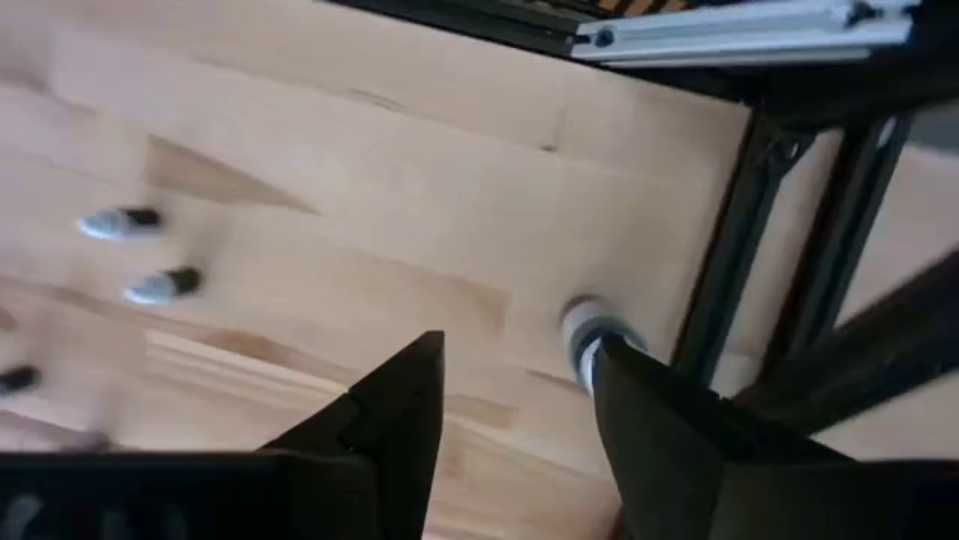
Prompt: If the black frame post at pixel <734, 270> tows the white-capped bottle at pixel <580, 321> behind it, which way is the pair heading in the image, left or right?
Response: right

Prompt: For an observer opposite the camera and looking at it, does the black frame post at pixel <734, 270> appear to the right of the white-capped bottle at pixel <580, 321>?
Response: no

